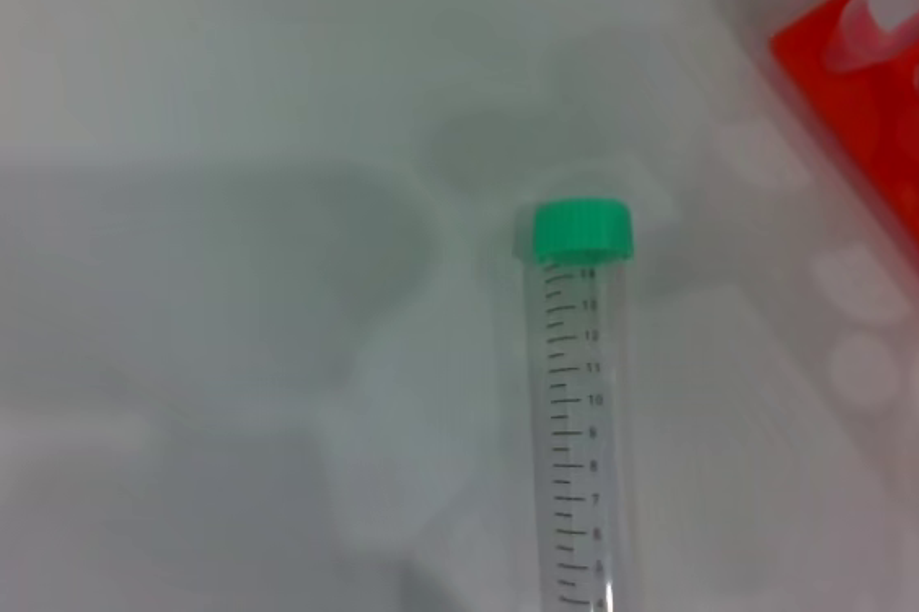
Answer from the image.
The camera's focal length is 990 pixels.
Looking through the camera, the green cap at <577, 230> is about 21cm away.
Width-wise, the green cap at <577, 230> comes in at 2cm.
